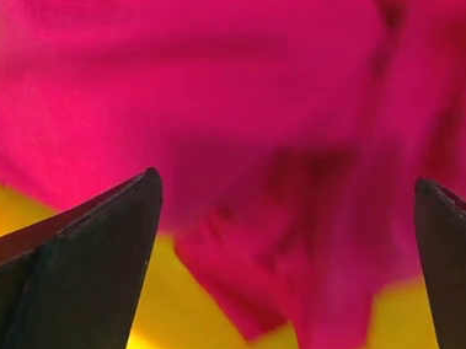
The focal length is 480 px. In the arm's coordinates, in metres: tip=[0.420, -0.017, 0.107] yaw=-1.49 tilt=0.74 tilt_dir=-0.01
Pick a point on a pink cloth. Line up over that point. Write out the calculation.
Pink cloth: pixel (300, 22)
Spot straight below the gripper: (284, 169)
Gap right in the picture ≈ 0.004 m
Gap up in the picture ≈ 0.051 m
Picture right, in the arm's axes = (cos(yaw), sin(yaw)) = (cos(-1.49), sin(-1.49)) = (0.081, -0.997)
Picture up, in the arm's axes = (-sin(yaw), cos(yaw)) = (0.997, 0.081)
Move = gap right · picture right + gap up · picture up = 0.004 · (0.081, -0.997) + 0.051 · (0.997, 0.081) = (0.051, 0.000) m
Goal = tip + move = (0.420, -0.017) + (0.051, 0.000) = (0.471, -0.017) m
Distance to move = √(0.051² + 0.000²) = 0.051 m
Lined up before moving (within 0.02 m)? 0.051 ≥ 0.02, so no
